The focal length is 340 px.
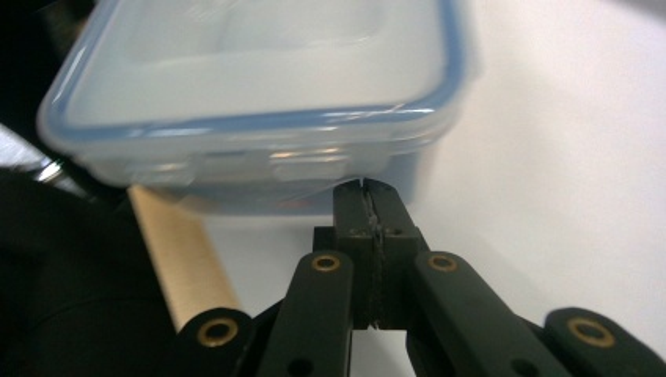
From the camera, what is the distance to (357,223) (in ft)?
0.286

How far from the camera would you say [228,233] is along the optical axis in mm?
153

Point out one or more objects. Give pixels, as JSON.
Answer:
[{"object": "container", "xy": [259, 95]}]

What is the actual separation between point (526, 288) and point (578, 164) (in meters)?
0.057

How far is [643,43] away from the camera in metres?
0.155

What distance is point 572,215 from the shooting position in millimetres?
127

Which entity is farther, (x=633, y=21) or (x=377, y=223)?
(x=633, y=21)

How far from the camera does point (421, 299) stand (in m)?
0.066

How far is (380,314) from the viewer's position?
82 millimetres

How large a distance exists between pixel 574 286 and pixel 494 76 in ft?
0.327

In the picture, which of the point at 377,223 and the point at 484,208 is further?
the point at 484,208

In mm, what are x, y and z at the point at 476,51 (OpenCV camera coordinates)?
(73, -70, 171)

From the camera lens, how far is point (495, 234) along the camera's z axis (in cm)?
12.9

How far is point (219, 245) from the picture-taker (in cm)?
15.1

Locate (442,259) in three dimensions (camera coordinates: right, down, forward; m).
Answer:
(0.024, 0.015, 0.073)

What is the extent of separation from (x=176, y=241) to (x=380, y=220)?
0.365ft

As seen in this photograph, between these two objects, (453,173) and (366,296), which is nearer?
(366,296)

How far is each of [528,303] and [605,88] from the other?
104 millimetres
